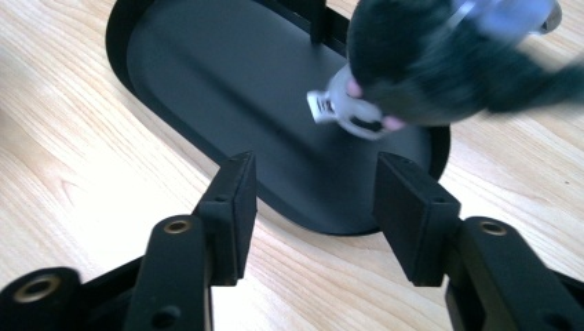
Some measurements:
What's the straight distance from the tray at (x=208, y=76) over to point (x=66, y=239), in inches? ~6.9 inches
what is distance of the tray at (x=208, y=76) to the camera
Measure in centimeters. ~26.3 centimeters
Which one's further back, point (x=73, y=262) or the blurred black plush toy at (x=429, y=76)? point (x=73, y=262)
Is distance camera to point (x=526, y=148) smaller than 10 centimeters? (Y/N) N
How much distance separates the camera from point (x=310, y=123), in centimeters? ~24.9 centimeters
